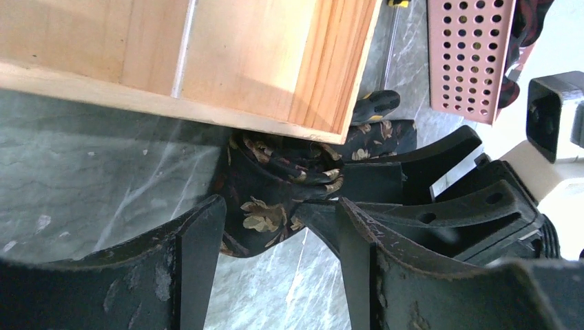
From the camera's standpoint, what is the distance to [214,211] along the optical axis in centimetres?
12.9

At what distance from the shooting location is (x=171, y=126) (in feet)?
0.496

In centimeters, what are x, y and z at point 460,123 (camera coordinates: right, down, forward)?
(33.2, -8.5, 58.0)

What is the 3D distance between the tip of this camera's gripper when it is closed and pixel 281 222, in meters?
0.028

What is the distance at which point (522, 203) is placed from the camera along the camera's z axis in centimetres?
13.8

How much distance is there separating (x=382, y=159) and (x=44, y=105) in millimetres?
199

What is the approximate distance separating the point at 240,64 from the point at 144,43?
6.3 cm

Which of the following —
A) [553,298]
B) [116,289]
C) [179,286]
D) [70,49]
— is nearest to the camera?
[553,298]

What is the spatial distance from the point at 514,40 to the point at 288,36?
305mm

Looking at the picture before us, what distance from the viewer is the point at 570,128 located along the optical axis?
0.151m

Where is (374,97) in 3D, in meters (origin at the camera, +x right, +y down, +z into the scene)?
(0.074, -0.061, 0.265)

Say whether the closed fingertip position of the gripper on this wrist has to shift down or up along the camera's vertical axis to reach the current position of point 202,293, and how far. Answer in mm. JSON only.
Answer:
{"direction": "down", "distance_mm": 31}

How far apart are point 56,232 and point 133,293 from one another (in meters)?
0.091

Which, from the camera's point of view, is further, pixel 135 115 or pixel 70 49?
pixel 135 115

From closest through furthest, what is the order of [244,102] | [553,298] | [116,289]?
1. [553,298]
2. [116,289]
3. [244,102]

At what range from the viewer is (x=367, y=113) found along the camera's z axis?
10.19 inches

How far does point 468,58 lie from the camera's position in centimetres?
33.7

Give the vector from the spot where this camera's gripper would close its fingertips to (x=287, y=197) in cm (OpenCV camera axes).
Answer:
(0.4, 0.0, 2.1)

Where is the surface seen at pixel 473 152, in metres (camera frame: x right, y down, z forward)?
(0.128, -0.010, 0.207)

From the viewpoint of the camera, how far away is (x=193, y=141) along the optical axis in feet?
0.536

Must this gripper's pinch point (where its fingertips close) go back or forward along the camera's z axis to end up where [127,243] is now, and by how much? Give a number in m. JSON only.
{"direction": "back", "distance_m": 0.063}

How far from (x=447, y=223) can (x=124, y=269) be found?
14.7cm

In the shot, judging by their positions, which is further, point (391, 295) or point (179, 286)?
point (179, 286)

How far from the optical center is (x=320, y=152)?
189 millimetres

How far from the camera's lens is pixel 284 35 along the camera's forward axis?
0.185 metres

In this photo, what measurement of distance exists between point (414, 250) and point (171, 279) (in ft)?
0.226
